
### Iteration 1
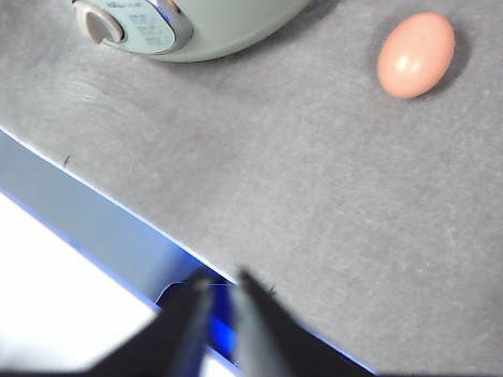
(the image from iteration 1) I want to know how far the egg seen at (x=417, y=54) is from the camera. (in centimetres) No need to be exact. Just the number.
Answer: 31
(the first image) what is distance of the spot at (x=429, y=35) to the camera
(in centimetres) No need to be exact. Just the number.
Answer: 31

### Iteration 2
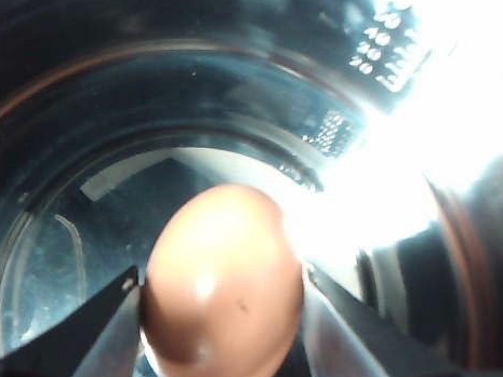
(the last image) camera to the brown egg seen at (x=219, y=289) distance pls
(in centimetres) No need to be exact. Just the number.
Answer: 11
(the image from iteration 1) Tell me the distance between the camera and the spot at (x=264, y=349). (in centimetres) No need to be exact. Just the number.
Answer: 9

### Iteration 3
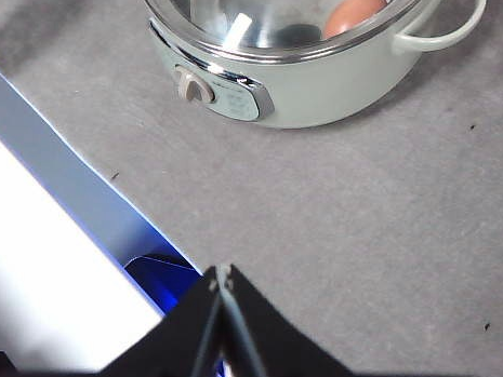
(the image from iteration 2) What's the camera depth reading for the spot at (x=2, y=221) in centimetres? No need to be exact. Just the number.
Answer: 17
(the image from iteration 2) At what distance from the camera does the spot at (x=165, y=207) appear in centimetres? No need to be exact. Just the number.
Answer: 19
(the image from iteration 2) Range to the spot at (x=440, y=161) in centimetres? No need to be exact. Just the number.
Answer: 15
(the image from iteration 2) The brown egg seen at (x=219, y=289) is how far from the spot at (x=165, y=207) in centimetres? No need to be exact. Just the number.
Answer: 9
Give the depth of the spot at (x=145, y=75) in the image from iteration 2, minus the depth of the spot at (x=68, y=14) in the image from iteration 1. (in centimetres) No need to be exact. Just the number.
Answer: -30
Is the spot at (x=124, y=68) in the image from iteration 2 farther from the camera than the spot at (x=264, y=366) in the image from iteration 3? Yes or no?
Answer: yes
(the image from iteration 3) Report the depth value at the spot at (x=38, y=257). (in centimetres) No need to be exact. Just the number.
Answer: 44
